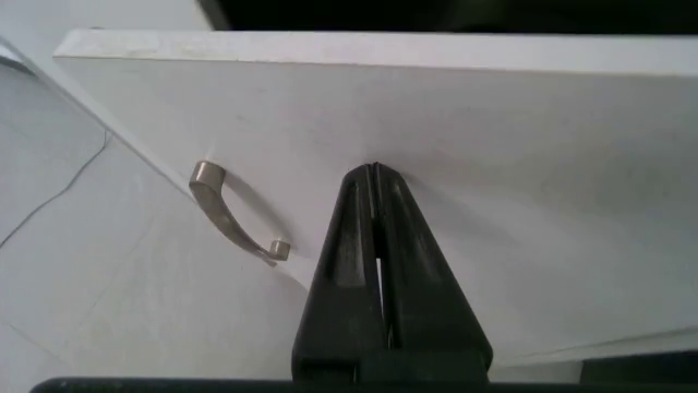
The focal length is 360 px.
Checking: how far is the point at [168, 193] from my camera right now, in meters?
Approx. 1.103m
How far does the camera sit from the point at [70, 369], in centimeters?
Approx. 88.4cm
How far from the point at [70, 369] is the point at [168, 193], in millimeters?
Approx. 509mm
